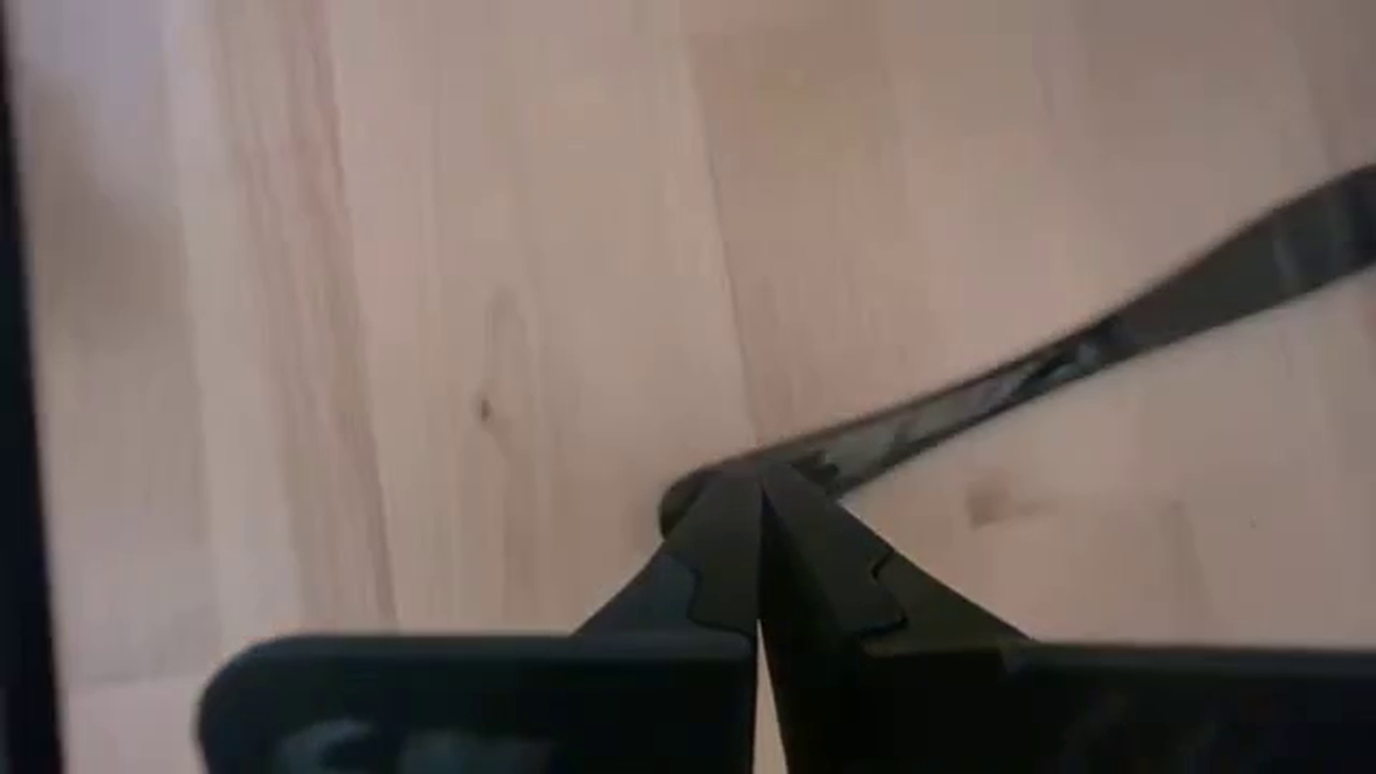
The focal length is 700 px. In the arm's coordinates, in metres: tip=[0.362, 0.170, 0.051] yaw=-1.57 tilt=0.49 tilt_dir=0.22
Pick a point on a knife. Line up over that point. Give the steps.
Knife: pixel (1306, 246)
Going straight down, the gripper lands at: (761, 489)
Gap right in the image ≈ 0.125 m
Gap up in the image ≈ 0.055 m
Image right, in the arm's axes = (cos(yaw), sin(yaw)) = (cos(-1.57), sin(-1.57)) = (0.001, -1.000)
Image up, in the arm's axes = (-sin(yaw), cos(yaw)) = (1.000, 0.001)
Move = gap right × image right + gap up × image up = 0.125 × (0.001, -1.000) + 0.055 × (1.000, 0.001) = (0.055, -0.125) m
New position = tip + move = (0.362, 0.170) + (0.055, -0.125) = (0.417, 0.045) m
Distance to move = √(0.055² + (-0.125)²) = 0.137 m
Already lined up (within 0.02 m)? 0.137 ≥ 0.02, so no
